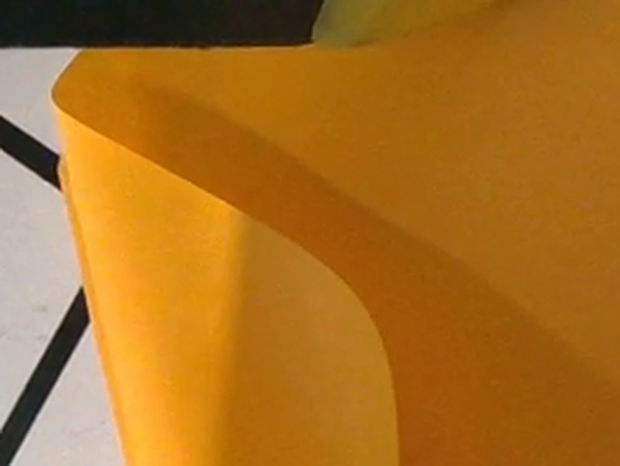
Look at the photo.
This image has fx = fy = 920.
Compute the norm of the vector from the point at [80, 390] to the point at [574, 131]. Measure in cm. Leave out the unit. 7.0
Where along the depth axis is the point at [311, 5], counting from the camera in cm? Leave out the unit. 7.5
Between the point at [397, 136] and the point at [33, 157], how much farther out is the latter in cm? Leave out the unit. 2.4
Please compute the straight-line distance between the point at [110, 297] and the point at [33, 157]. Measure in cm. Leave out the unit. 2.6
distance camera the point at [574, 131]
Measure in cm. Leave out the unit. 9.7
How far is the point at [607, 255] from where the picture was taken in cm? Leave out the unit. 9.4
What distance is the point at [110, 297] from the camera at in cm? Leave out the unit. 11.6
How far into the scene is the point at [80, 390], counting from the camera in cm? Leave out the unit. 12.0
